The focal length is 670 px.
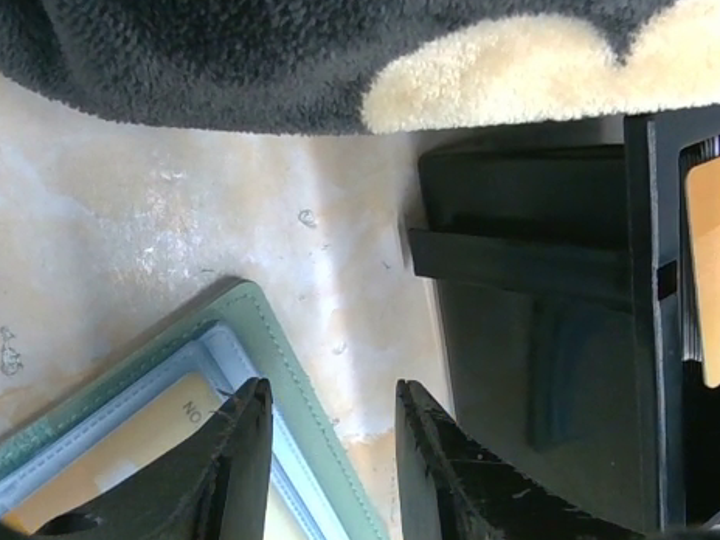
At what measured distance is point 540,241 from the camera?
0.534 ft

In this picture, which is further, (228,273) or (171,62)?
(228,273)

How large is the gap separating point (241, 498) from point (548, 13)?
81mm

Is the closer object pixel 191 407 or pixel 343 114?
pixel 343 114

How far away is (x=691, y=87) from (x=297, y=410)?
11.6cm

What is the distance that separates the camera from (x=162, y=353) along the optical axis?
0.150 m

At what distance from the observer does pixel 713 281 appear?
0.528 feet

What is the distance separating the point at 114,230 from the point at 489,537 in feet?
0.372

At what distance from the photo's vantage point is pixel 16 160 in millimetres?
135

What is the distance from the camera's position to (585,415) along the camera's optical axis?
172 millimetres

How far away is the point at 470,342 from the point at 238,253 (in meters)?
0.078

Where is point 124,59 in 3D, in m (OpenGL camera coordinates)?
(-0.032, 0.029, -0.092)

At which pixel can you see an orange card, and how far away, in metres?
(131,436), 0.143 metres

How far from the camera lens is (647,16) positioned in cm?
10.2

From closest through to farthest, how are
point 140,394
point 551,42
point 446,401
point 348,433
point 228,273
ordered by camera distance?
point 551,42
point 140,394
point 228,273
point 348,433
point 446,401

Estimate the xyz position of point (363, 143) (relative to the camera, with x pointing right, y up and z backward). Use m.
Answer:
(0.001, 0.035, -0.187)

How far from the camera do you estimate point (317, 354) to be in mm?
186

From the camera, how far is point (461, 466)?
93 millimetres
